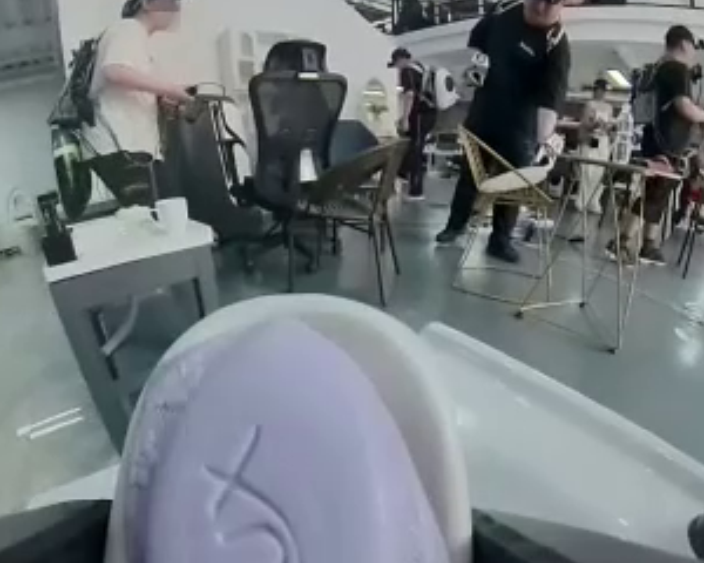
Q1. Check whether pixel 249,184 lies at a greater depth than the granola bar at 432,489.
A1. I don't see any granola bar in this image.

Q2. Camera distance of pixel 526,331?
A2. approx. 1.39m

Q3. What's the depth to the soap bar at 280,536?
A3. approx. 0.05m

